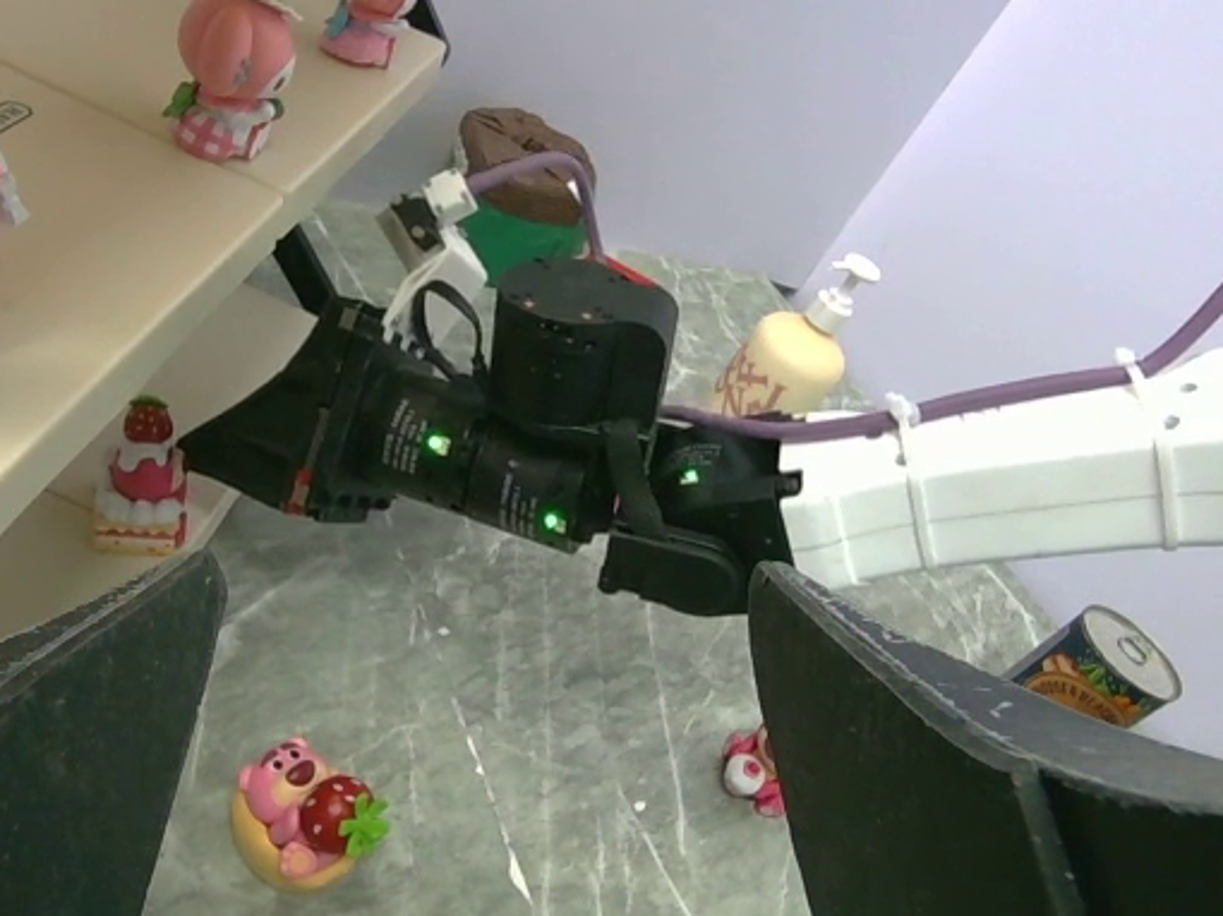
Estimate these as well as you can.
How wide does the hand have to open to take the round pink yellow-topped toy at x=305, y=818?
2.5 inches, roughly.

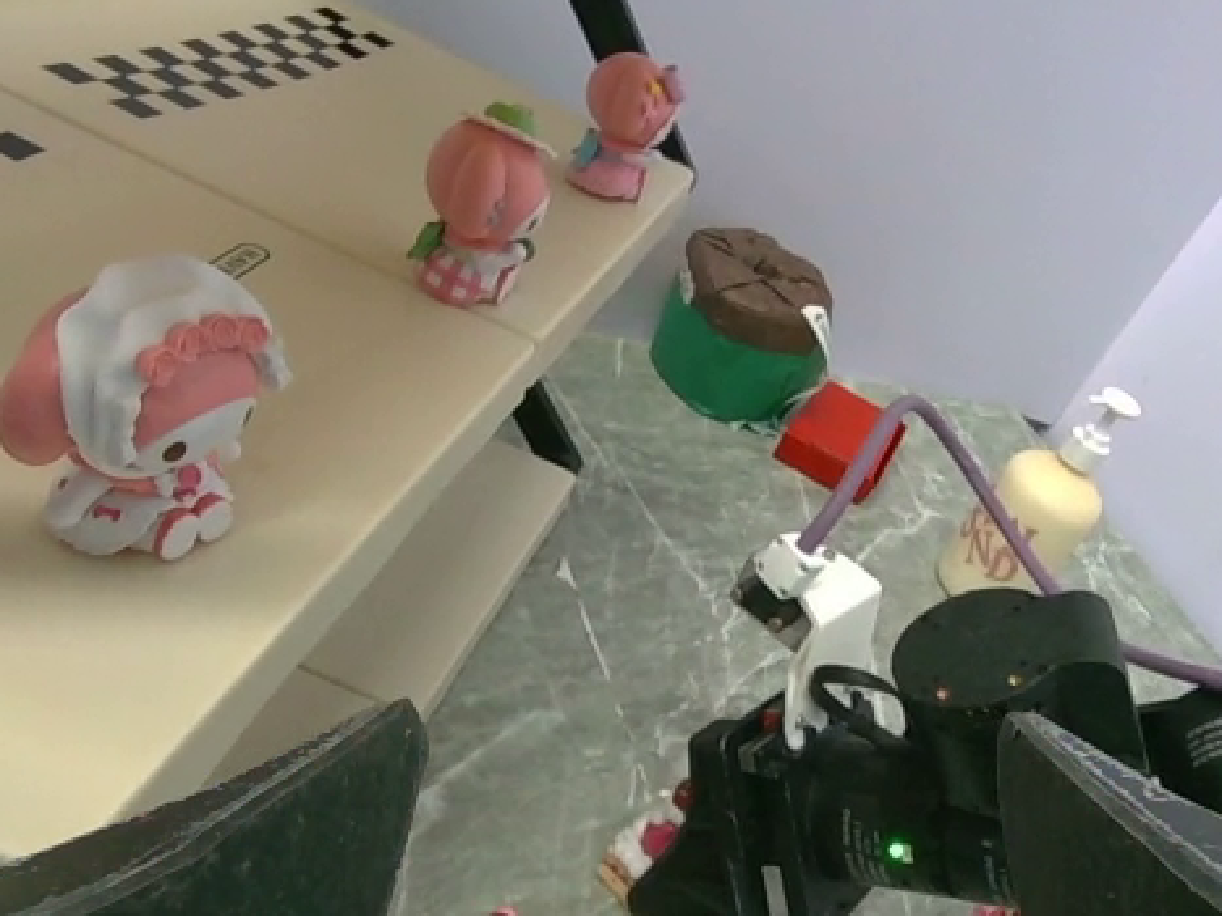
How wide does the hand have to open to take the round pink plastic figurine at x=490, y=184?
1.4 inches, roughly.

